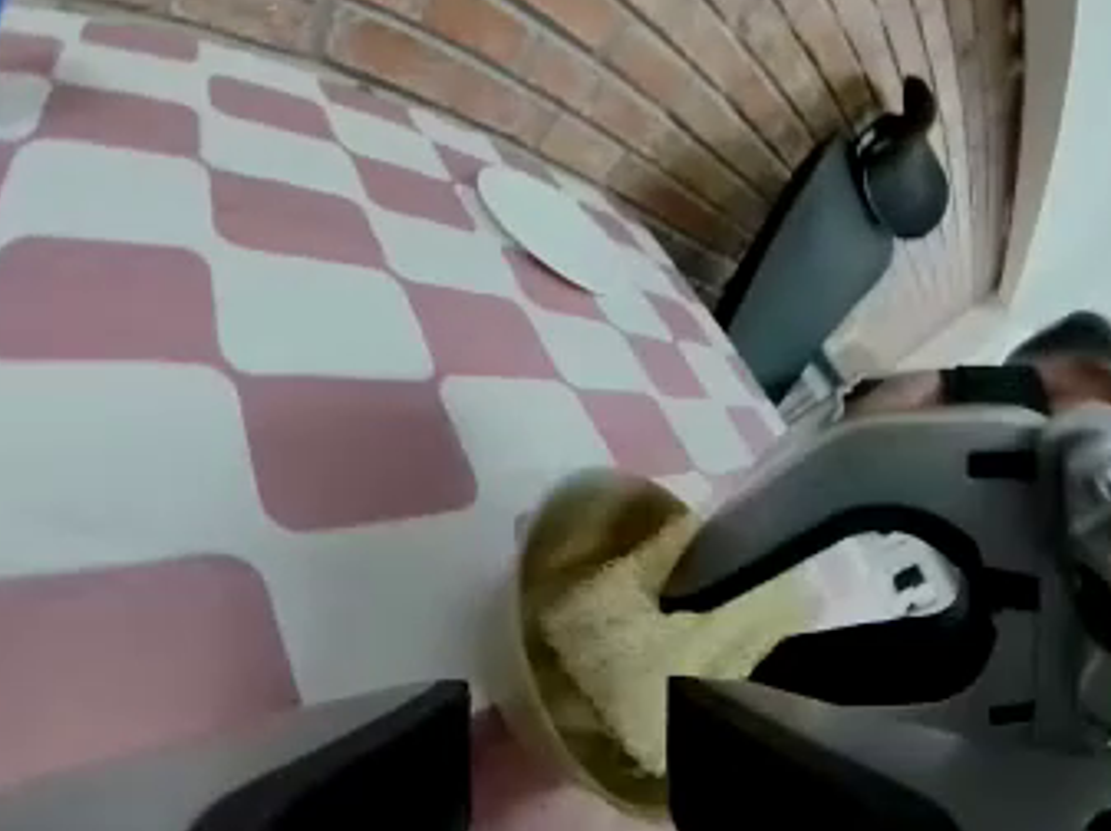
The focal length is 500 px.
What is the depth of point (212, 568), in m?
0.124
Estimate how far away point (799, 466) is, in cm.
12.0
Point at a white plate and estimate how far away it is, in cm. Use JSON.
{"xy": [565, 222], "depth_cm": 44.9}
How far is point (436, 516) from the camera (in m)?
0.187
